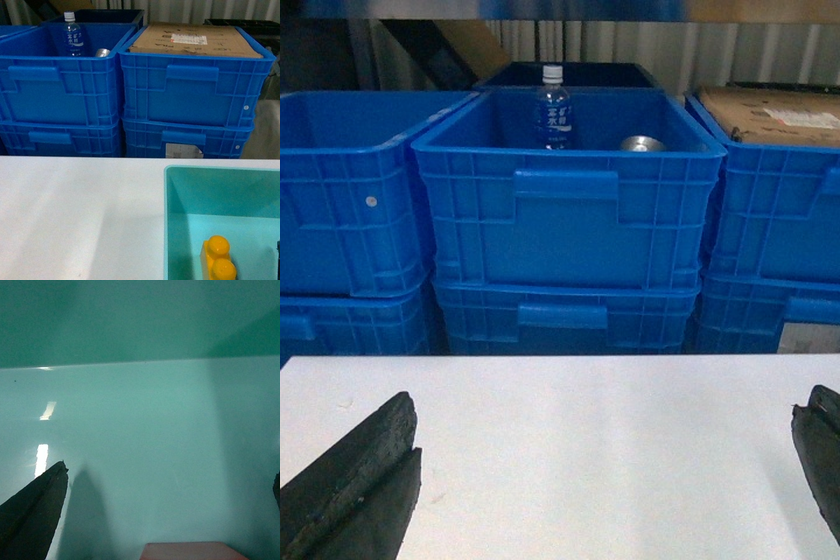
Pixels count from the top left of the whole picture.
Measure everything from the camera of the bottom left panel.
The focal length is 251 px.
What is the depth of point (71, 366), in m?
0.13
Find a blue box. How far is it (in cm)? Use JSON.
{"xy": [144, 315], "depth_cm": 9.8}
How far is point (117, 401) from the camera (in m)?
0.12
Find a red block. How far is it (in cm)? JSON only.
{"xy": [188, 550], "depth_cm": 9.2}
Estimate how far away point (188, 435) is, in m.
0.11
